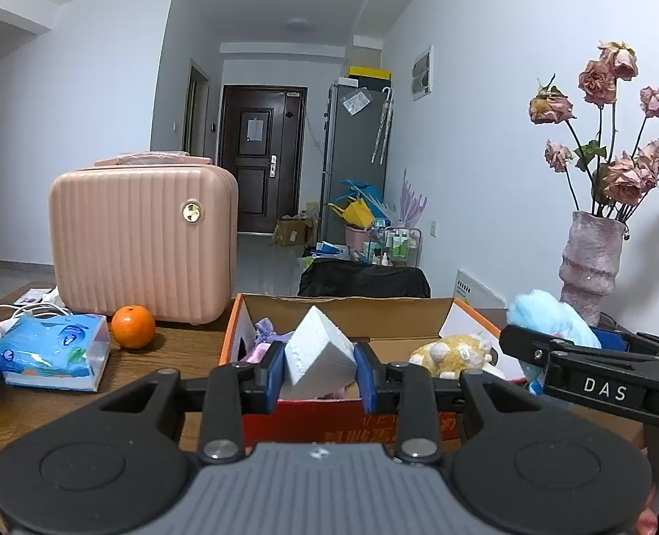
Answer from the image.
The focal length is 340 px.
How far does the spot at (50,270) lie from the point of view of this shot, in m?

2.396m

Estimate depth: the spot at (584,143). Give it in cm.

73.2cm

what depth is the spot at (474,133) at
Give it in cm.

140.0cm

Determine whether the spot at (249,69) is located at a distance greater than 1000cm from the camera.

no

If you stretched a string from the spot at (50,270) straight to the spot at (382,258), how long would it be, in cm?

296.0cm

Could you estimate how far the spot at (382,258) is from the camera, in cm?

208.7cm

